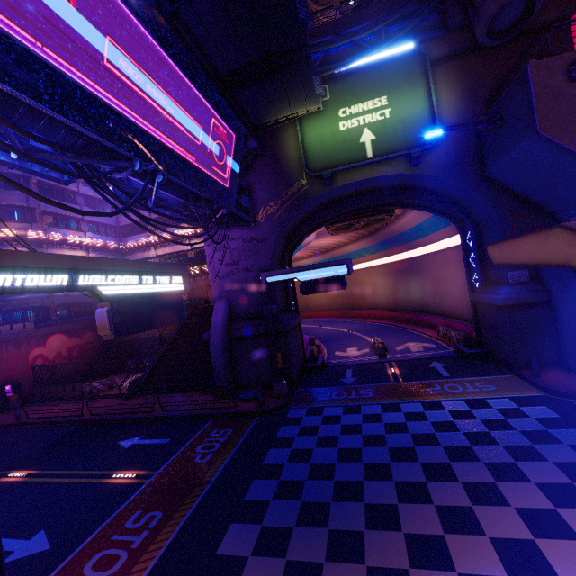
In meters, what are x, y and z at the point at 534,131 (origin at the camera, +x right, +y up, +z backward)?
(9.76, 6.19, -11.41)

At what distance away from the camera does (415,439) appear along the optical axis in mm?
10742

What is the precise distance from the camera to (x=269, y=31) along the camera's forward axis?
35.4 ft

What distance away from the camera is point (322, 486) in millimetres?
9000

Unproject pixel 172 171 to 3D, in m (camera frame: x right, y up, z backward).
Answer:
(-4.16, 4.19, -10.36)

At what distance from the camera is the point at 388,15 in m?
15.5

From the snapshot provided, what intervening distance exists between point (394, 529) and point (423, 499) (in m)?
1.34

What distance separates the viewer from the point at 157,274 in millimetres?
7438

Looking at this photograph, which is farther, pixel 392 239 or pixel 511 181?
pixel 392 239

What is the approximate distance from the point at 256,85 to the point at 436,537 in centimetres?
1737

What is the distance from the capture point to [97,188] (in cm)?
900

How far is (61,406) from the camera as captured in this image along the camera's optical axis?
21422mm

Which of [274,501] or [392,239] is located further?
[392,239]

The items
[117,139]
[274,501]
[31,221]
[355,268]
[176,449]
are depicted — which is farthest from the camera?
[355,268]

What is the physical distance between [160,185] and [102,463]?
12091 mm

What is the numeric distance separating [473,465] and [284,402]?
915 centimetres

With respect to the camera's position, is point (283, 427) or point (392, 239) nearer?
point (283, 427)

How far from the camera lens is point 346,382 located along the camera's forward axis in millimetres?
17812

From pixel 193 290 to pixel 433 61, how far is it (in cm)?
3044

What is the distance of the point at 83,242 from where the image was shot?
3136cm

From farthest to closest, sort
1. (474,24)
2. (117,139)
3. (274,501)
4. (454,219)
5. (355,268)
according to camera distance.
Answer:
(355,268) → (454,219) → (474,24) → (274,501) → (117,139)

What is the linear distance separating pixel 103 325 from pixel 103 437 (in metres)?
13.3

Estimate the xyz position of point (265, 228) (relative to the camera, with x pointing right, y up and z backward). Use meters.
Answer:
(-1.52, 3.96, -19.05)
